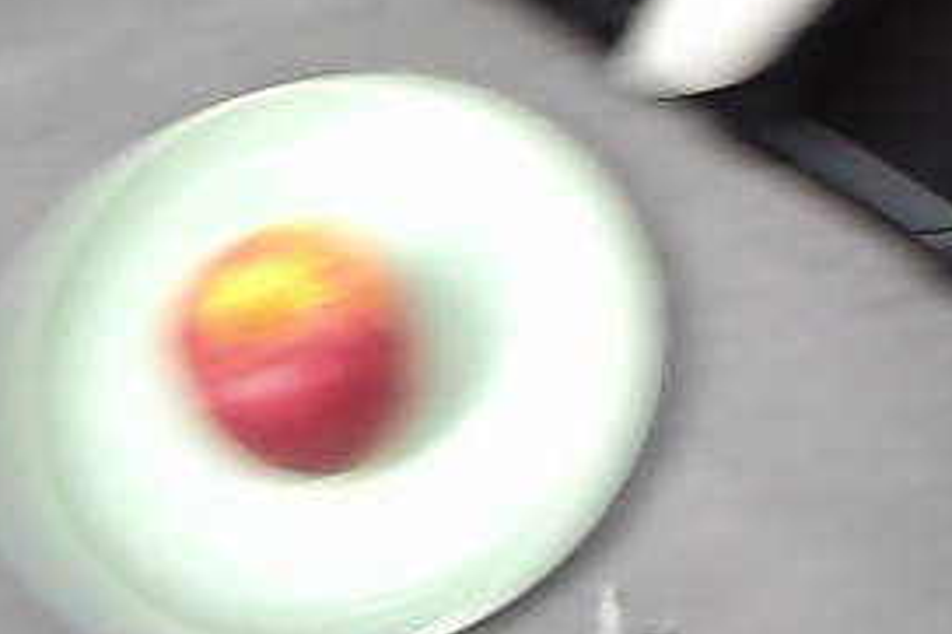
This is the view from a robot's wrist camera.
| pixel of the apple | column 299, row 345 |
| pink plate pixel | Can't see any pink plate |
